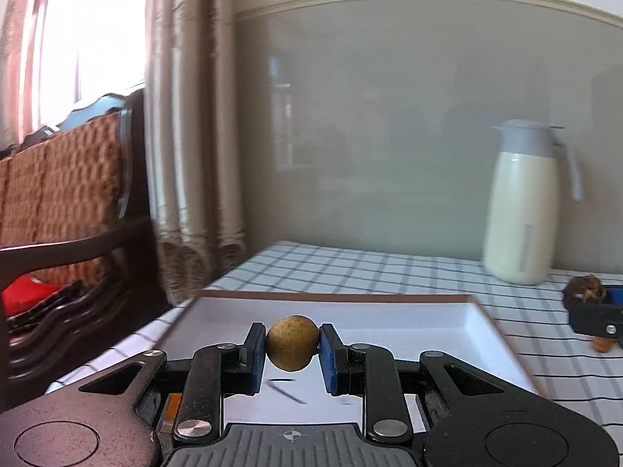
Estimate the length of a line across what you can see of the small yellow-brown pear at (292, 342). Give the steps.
True size ~ 2.5 cm
Endpoints: (292, 315), (292, 371)
Apparent size = 371 - 315 = 56 px
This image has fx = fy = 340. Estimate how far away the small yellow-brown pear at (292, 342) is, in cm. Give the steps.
Depth = focal length * true size / apparent size = 340 * 2.5 / 56 = 15.2 cm
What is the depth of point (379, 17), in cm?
54.3
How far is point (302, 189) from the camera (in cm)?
71.6
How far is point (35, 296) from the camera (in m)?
0.699
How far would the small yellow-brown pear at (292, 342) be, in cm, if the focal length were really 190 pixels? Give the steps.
Depth = focal length * true size / apparent size = 190 * 2.5 / 56 = 8.5 cm
